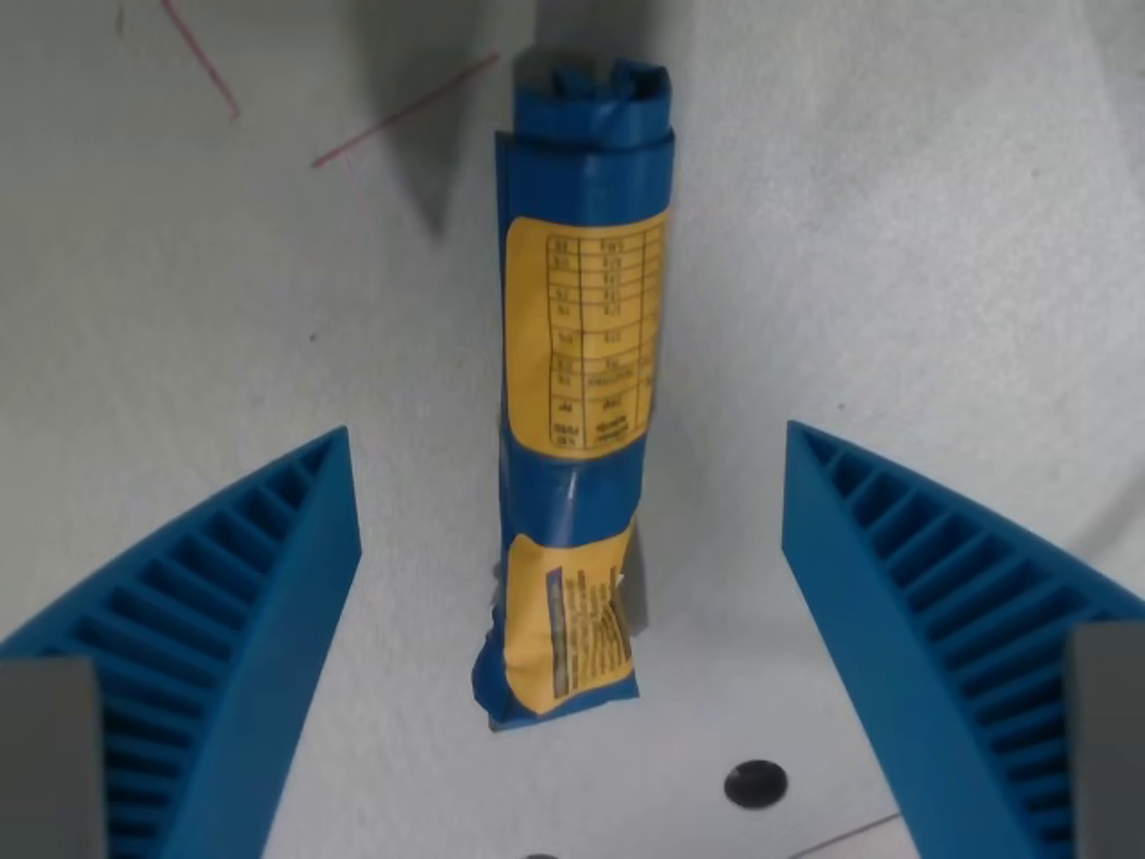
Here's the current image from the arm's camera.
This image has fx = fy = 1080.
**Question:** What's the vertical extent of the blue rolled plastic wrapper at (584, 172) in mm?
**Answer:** 36mm

